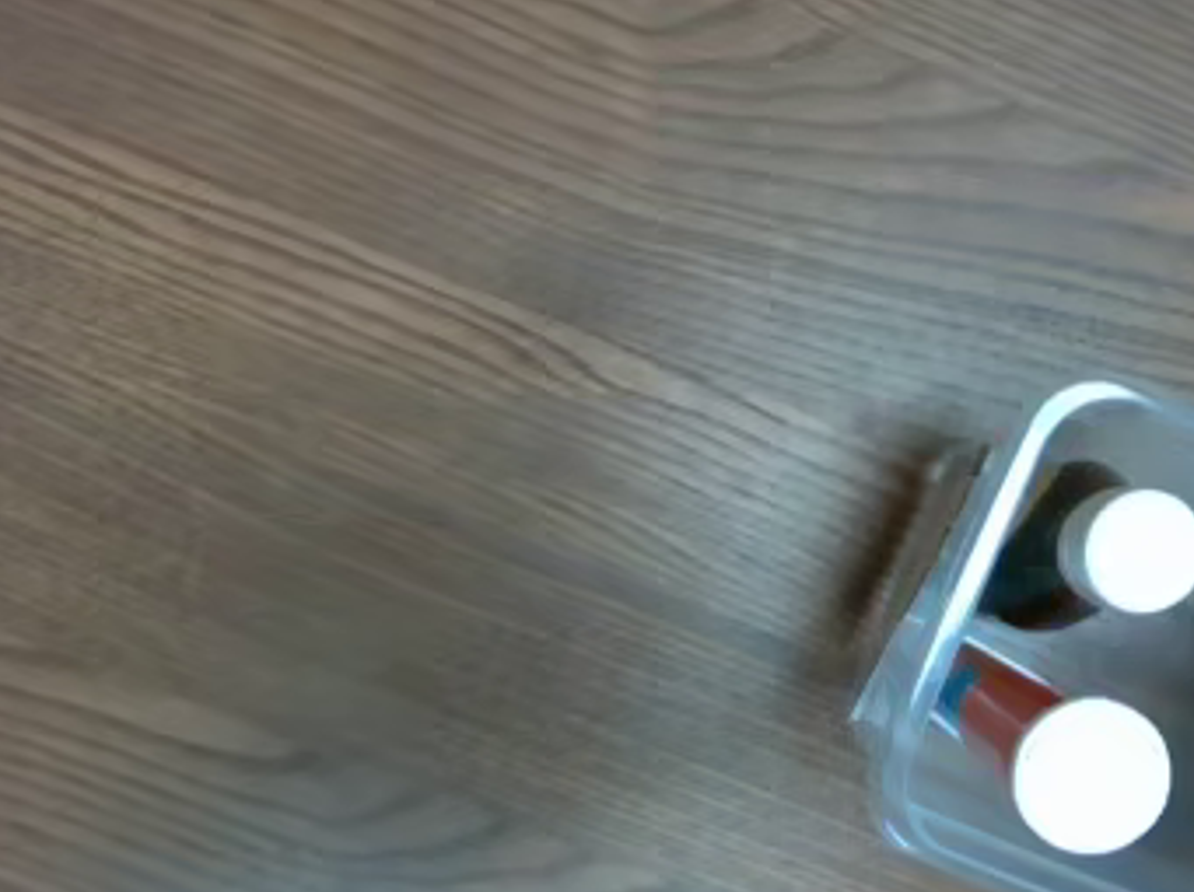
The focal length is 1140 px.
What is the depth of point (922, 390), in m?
0.38
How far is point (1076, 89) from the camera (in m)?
0.38
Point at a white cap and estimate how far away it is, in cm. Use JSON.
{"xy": [1090, 750], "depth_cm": 24.8}
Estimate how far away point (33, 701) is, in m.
0.37
